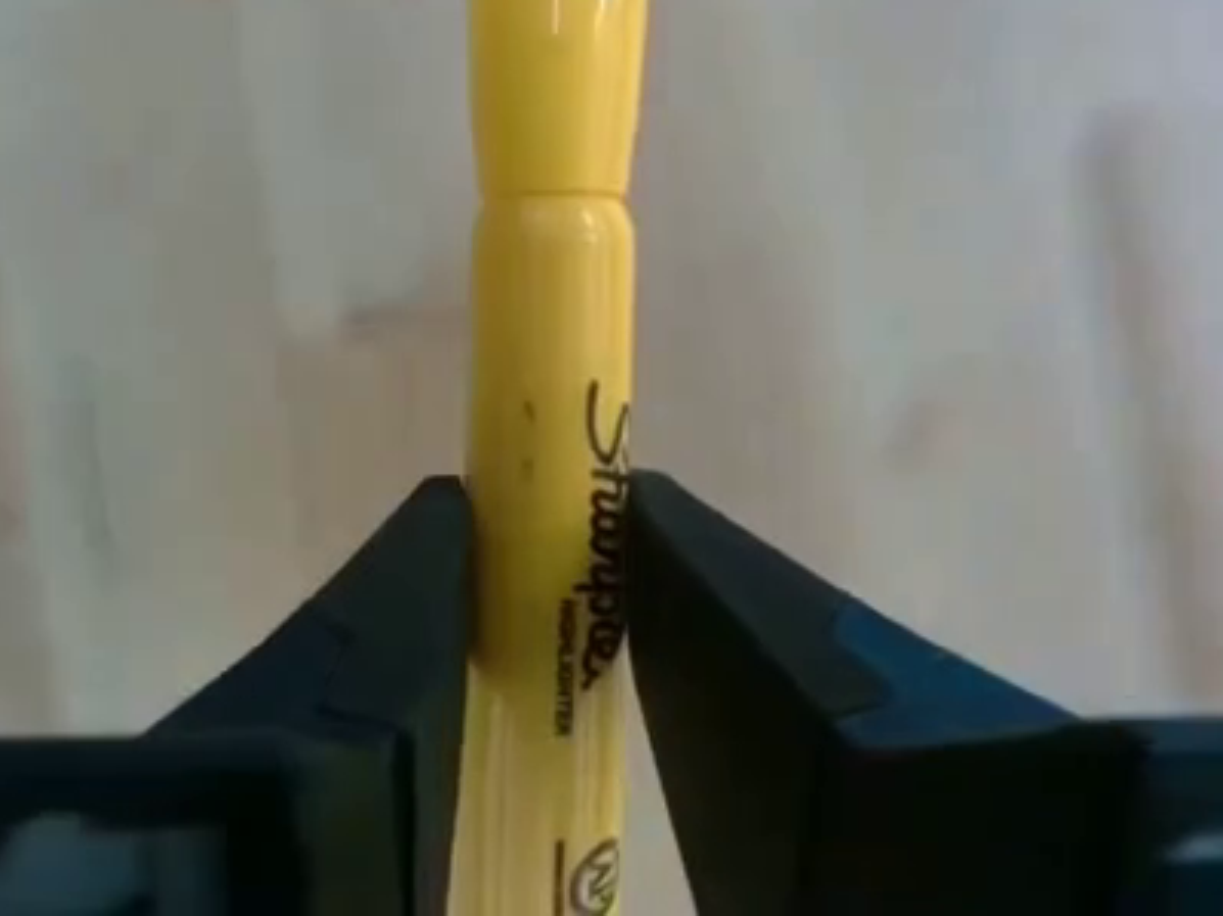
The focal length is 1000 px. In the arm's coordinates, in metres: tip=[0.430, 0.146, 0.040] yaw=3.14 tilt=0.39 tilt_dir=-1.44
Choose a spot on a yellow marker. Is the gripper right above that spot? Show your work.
Yellow marker: at (547, 274)
Going straight down, the gripper lands at: (562, 527)
Error right in the image ≈ -0.002 m
Error up in the image ≈ 0.026 m
Image right, in the arm's axes = (cos(yaw), sin(yaw)) = (cos(3.14), sin(3.14)) = (-1.000, 0.002)
Image up, in the arm's axes = (-sin(yaw), cos(yaw)) = (-0.002, -1.000)
Move = error right * image right + error up * image up = -0.002 * (-1.000, 0.002) + 0.026 * (-0.002, -1.000) = (0.002, -0.026) m
Target = tip + move = (0.430, 0.146) + (0.002, -0.026) = (0.432, 0.120) m
Length of the move = sqrt(0.002^2 + (-0.026)^2) = 0.026 m
Lined up (within 0.02 m)? 0.026 >= 0.02, so no
